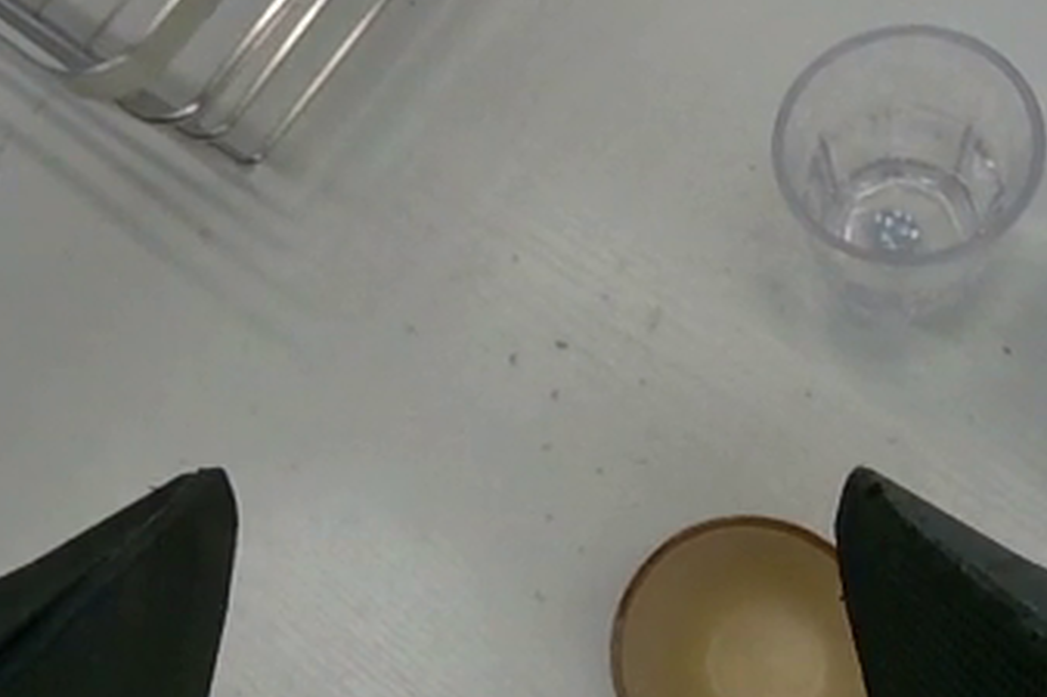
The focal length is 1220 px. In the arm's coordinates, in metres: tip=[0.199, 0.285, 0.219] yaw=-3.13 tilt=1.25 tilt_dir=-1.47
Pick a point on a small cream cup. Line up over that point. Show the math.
Small cream cup: at (744, 652)
Where the gripper would land: (727, 647)
Error right in the image ≈ 0.005 m
Error up in the image ≈ -0.001 m
Image right, in the arm's axes = (cos(yaw), sin(yaw)) = (cos(-3.13), sin(-3.13)) = (-1.000, -0.012)
Image up, in the arm's axes = (-sin(yaw), cos(yaw)) = (0.012, -1.000)
Move = error right × image right + error up × image up = 0.005 × (-1.000, -0.012) + (-0.001) × (0.012, -1.000) = (-0.005, 0.001) m
Target = tip + move = (0.199, 0.285) + (-0.005, 0.001) = (0.194, 0.286) m
Length of the move = √((-0.005)² + 0.001²) = 0.005 m
Lined up already (within 0.02 m)? 0.005 < 0.02, so yes
